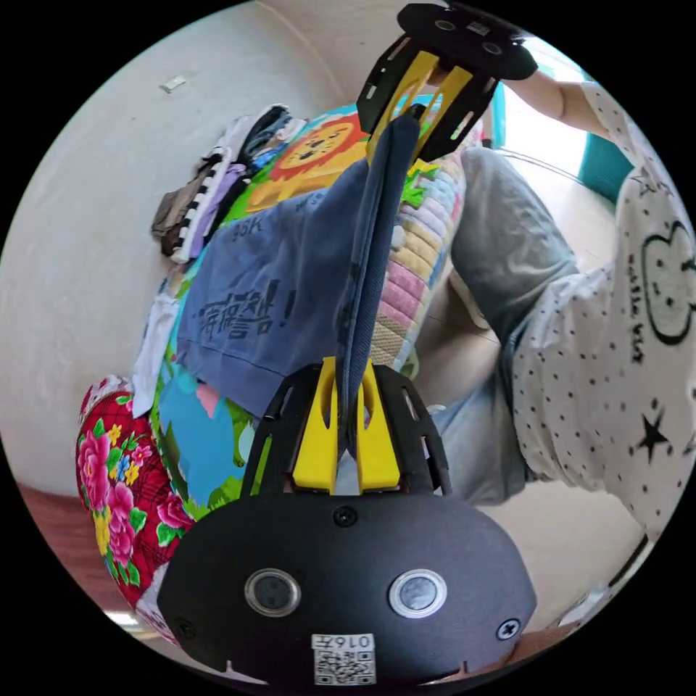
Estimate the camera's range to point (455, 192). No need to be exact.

approx. 0.28 m

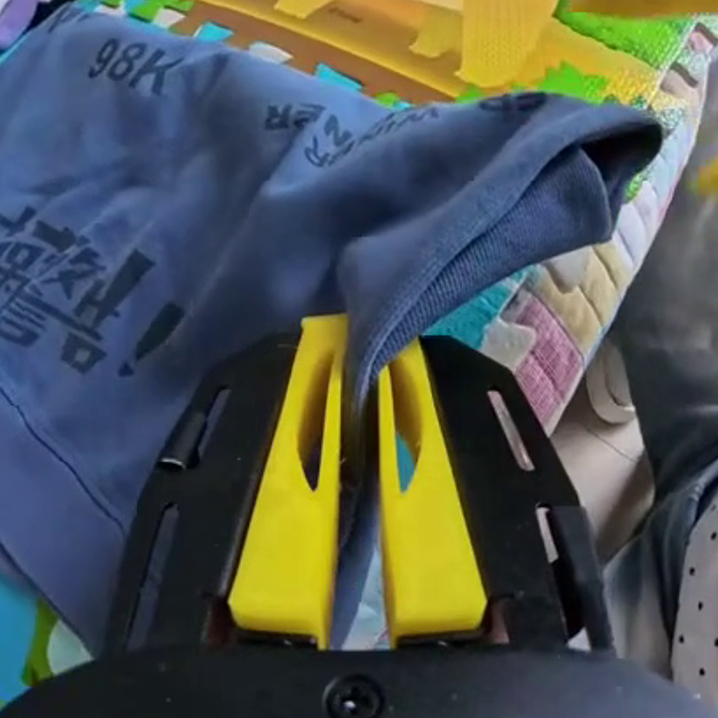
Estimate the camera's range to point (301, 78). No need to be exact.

approx. 0.28 m

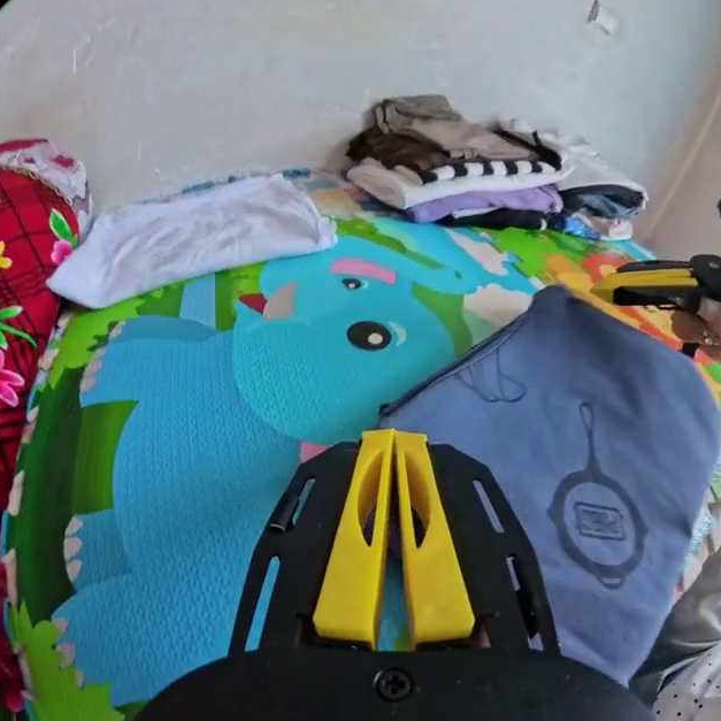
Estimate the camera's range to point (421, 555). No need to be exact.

approx. 0.07 m

